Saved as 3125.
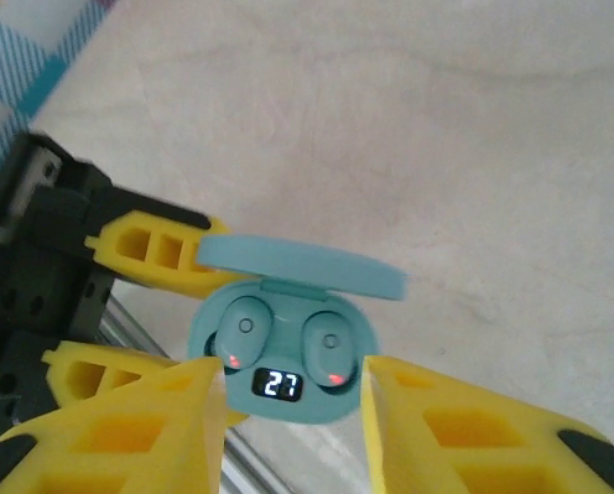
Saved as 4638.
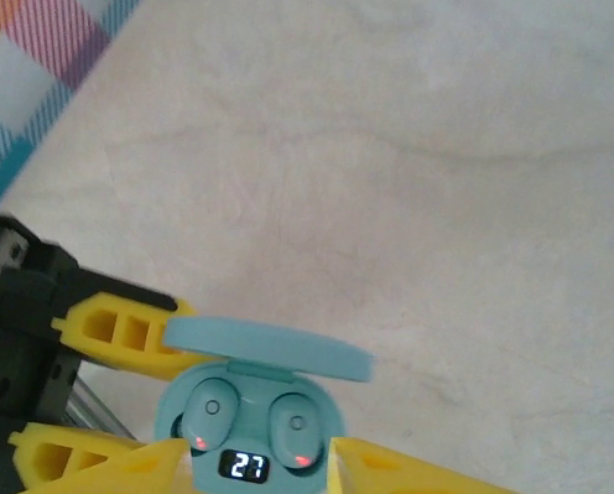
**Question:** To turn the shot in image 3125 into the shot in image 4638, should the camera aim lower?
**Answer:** no

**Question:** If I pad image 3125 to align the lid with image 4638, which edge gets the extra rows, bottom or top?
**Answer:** top

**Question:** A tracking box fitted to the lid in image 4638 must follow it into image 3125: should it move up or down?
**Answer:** up

